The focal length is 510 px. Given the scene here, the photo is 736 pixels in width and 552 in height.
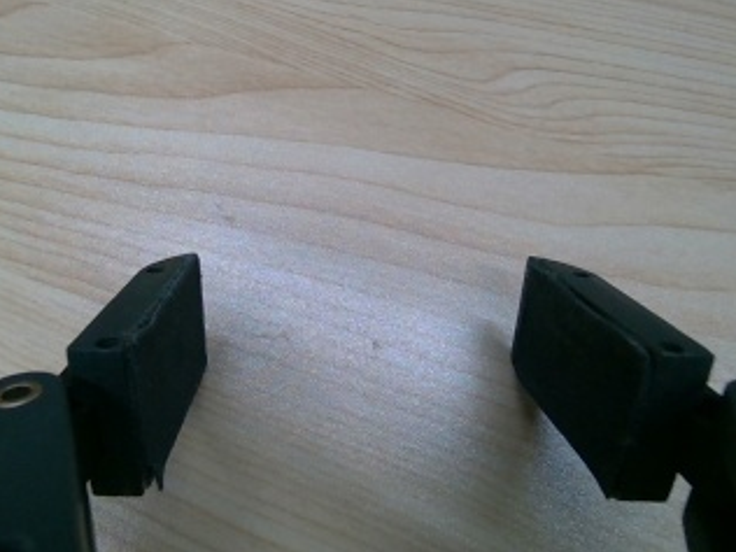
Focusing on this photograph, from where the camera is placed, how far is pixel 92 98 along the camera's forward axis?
5.31 inches

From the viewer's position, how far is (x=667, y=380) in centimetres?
6.6

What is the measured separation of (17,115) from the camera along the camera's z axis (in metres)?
0.13

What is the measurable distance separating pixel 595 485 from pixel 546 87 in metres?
0.11

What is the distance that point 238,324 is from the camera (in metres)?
0.11

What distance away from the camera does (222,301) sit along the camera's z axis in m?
0.11

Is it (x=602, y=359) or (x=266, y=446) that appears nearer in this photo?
(x=602, y=359)

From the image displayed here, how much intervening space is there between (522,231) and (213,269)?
74 mm

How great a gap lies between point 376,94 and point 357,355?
0.08m

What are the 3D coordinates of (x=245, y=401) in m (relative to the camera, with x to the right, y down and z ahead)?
(-0.025, 0.025, 0.100)

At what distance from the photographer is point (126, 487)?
67 millimetres

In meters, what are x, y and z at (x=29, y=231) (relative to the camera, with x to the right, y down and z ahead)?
(-0.081, -0.011, 0.114)

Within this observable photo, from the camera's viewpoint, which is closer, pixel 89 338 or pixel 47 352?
pixel 89 338

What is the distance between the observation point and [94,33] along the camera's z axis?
14.8 centimetres

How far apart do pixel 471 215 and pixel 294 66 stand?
0.07m

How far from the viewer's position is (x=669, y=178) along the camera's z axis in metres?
0.14

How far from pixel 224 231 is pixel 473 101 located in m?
0.08

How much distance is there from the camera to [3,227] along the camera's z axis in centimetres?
11.3

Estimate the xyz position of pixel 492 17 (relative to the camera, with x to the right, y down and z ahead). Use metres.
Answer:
(0.039, -0.083, 0.165)

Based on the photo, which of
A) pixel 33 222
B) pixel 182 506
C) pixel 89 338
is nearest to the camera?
pixel 89 338

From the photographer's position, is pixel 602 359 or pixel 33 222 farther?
pixel 33 222

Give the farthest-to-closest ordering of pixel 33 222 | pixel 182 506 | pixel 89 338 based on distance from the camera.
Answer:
pixel 33 222
pixel 182 506
pixel 89 338

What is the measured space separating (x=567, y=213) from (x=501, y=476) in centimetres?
6.6
